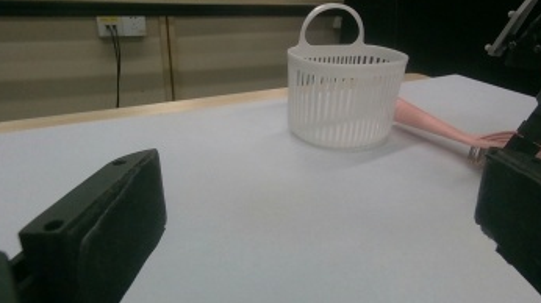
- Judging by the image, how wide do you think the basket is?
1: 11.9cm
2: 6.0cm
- 1
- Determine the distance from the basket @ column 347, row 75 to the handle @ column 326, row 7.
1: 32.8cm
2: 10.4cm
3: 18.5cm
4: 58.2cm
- 2
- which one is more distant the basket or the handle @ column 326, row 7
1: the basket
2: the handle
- 2
